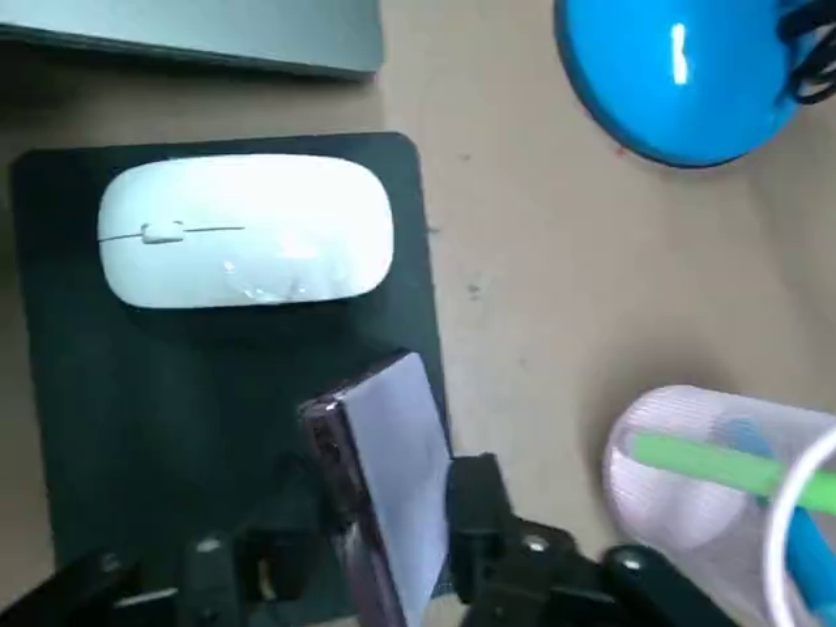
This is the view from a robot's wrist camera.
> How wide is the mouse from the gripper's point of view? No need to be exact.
6 cm.
